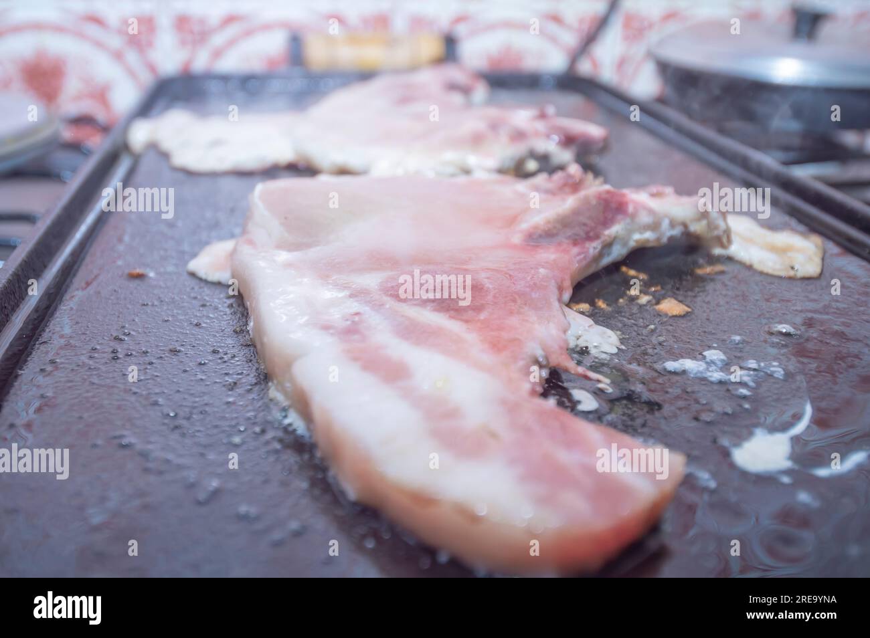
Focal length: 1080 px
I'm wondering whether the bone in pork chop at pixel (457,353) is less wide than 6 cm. No.
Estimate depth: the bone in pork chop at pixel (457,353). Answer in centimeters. About 36.4 cm.
